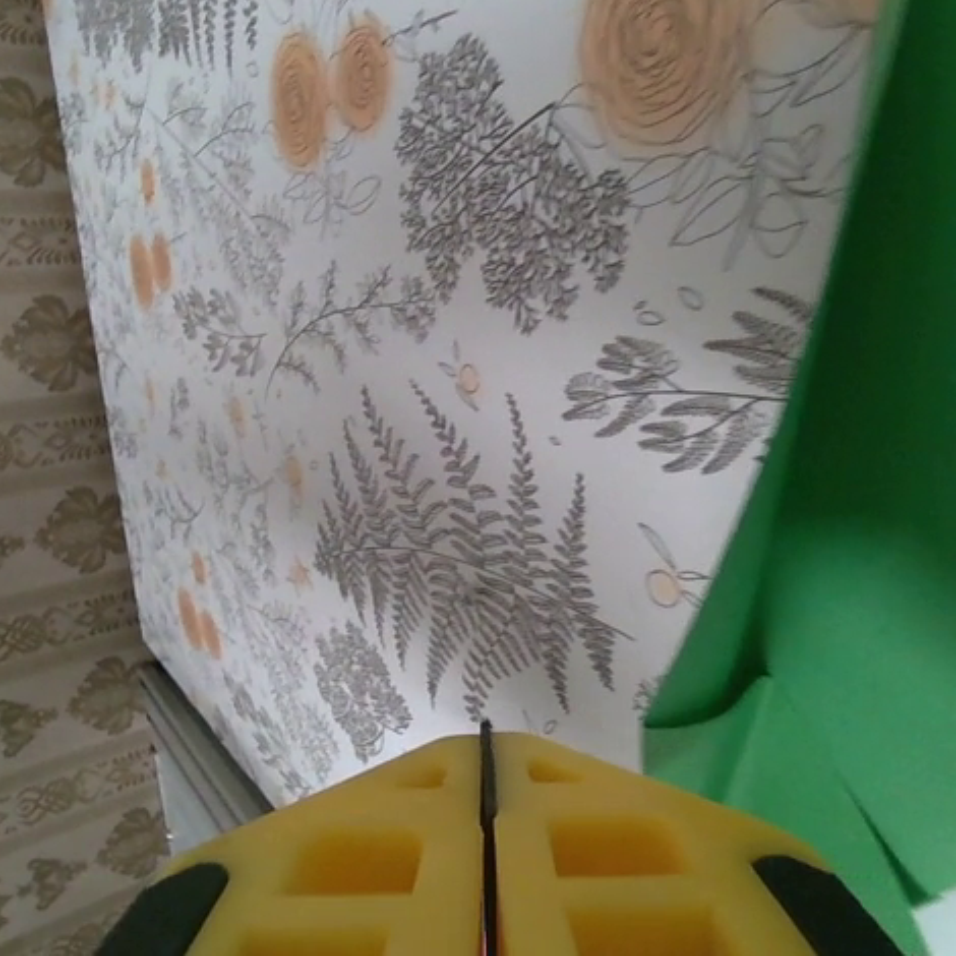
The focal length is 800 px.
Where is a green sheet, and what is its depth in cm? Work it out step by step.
Pixel: (922, 578)
Opposite edges: (885, 37), (885, 849)
Size in pixels = 849 − 37 = 812 px
Actual size ≈ 12.5 cm
Distance = focal length × actual size / size in pixels = 800 × 12.5 / 812 = 12.3 cm
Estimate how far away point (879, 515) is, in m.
0.12
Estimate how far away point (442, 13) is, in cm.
18.4
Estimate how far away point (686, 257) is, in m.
0.14
